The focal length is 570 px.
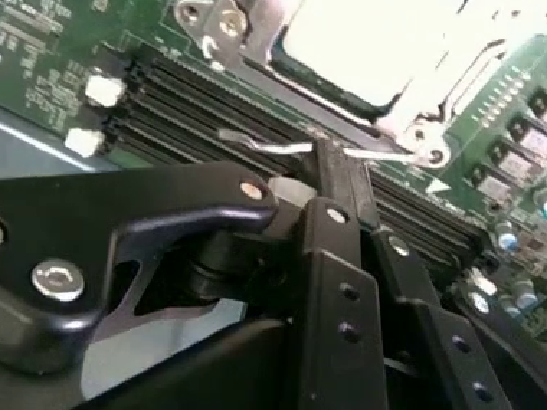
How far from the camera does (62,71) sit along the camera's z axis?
0.624 ft

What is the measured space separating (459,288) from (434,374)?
0.128 ft

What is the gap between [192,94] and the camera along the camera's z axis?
7.43 inches

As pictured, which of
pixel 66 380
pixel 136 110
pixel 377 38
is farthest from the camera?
pixel 136 110

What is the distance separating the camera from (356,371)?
0.07m

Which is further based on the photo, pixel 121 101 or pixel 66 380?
pixel 121 101

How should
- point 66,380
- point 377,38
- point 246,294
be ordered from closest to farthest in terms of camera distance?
point 66,380
point 246,294
point 377,38

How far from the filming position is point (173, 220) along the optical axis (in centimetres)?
9.5

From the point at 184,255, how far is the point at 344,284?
1.26 inches

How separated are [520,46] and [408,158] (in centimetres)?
4.9

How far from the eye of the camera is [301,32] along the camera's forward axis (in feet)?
0.56

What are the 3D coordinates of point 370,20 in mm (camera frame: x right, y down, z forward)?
(28, -54, 166)

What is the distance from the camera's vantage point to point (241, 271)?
0.11 m

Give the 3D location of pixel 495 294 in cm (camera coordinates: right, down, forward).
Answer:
(9.0, 3.6, 22.7)

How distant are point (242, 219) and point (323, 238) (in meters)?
0.01

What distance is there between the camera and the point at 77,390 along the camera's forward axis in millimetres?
72

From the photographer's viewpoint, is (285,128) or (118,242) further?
(285,128)

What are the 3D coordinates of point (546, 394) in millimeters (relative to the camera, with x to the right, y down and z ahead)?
(47, 33, 95)

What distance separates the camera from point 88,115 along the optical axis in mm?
179

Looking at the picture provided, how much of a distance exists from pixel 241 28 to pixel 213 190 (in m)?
0.08

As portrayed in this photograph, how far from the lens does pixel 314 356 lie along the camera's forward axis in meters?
0.07

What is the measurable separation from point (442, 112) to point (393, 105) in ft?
0.06

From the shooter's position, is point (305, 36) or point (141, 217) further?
point (305, 36)
